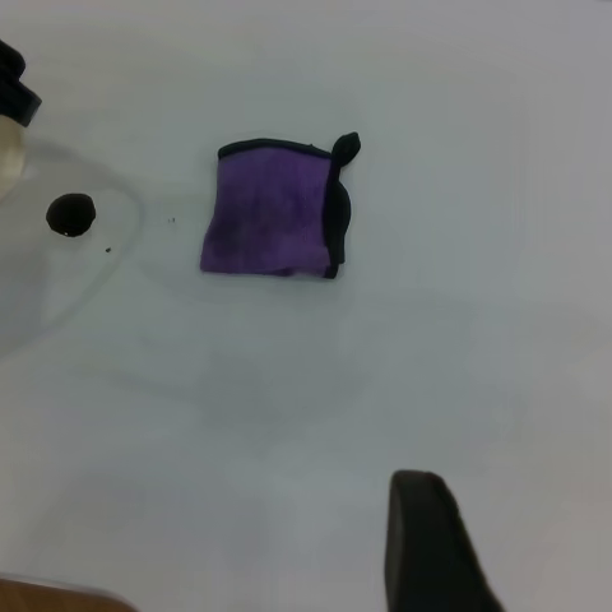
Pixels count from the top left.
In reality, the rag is 4.1 inches wide.
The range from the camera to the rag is 22.8 inches.
